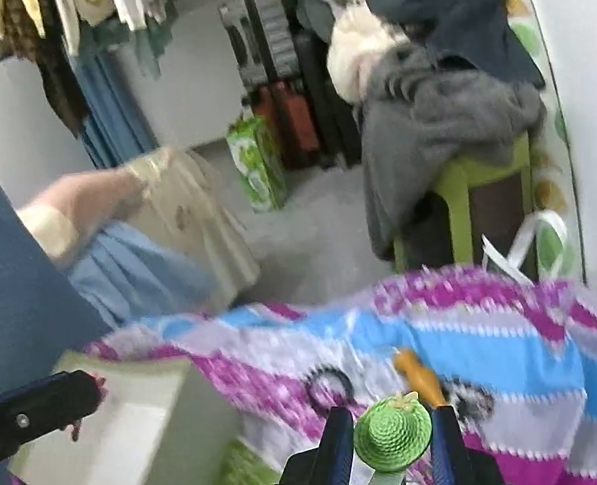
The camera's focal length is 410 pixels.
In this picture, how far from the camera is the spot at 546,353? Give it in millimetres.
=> 308 mm.
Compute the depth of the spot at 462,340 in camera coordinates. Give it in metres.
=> 0.379 m.
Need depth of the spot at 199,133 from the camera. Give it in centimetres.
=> 252.2 cm.
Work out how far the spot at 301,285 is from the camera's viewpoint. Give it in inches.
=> 48.1 in.
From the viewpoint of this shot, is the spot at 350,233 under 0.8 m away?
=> No.
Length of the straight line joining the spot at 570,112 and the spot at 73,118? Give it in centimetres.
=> 184.7 cm.
